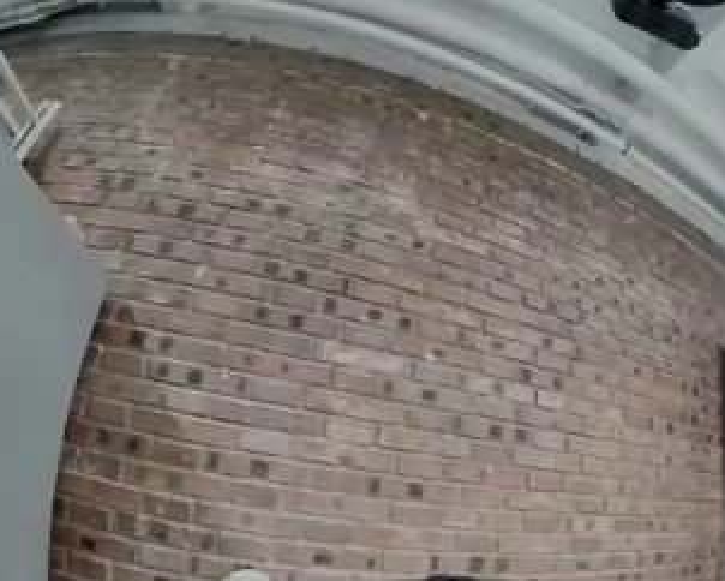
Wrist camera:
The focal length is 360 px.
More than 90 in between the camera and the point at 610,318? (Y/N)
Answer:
N
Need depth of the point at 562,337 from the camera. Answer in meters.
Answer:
0.955 m.
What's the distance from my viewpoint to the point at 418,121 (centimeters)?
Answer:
About 121.3 cm.
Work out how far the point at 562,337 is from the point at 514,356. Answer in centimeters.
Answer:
That's roughly 18.9 cm.
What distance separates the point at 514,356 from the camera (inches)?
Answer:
Roughly 35.5 in.
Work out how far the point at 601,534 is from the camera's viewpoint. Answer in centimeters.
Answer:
Somewhere near 70.9 cm.
